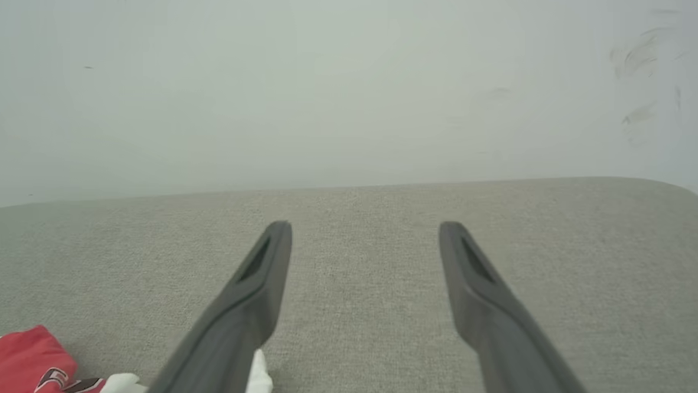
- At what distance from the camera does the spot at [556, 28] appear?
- 50 cm
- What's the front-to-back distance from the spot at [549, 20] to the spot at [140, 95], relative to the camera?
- 12 cm
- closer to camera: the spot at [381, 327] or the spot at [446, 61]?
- the spot at [381, 327]
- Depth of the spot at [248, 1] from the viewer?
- 53 cm
